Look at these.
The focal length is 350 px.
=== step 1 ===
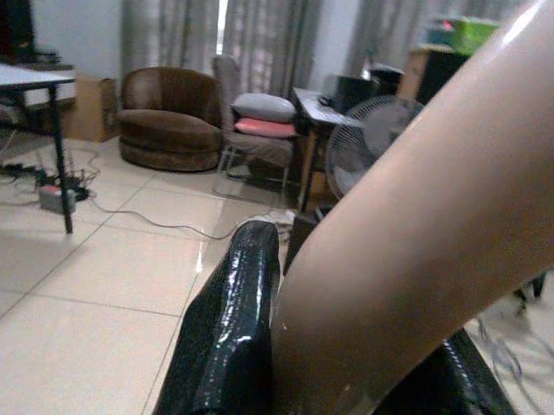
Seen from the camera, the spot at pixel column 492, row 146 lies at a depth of 5.2 centimetres.
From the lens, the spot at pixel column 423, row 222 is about 5.7 centimetres away.
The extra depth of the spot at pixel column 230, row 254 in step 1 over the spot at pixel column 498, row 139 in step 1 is 2.5 centimetres.
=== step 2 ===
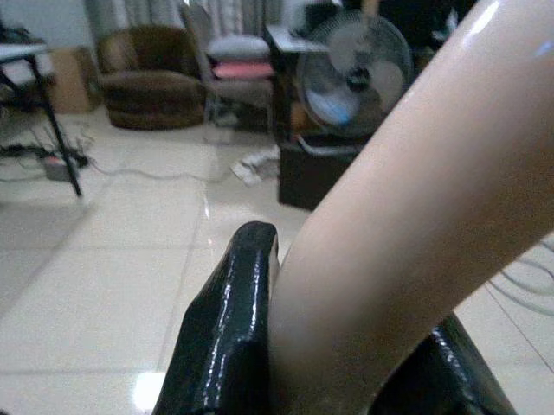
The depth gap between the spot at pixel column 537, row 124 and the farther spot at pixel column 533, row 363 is 85.4 centimetres.
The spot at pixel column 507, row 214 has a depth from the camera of 5.1 centimetres.
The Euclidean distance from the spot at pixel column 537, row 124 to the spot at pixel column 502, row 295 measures 124.0 centimetres.
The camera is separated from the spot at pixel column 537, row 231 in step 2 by 5.5 centimetres.
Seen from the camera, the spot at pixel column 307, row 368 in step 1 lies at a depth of 6.1 centimetres.
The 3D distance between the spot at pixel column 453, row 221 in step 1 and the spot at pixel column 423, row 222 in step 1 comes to 0.4 centimetres.
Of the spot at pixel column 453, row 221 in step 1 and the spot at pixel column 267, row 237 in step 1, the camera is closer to the spot at pixel column 453, row 221 in step 1.
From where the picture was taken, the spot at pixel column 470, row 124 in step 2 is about 5.1 centimetres away.
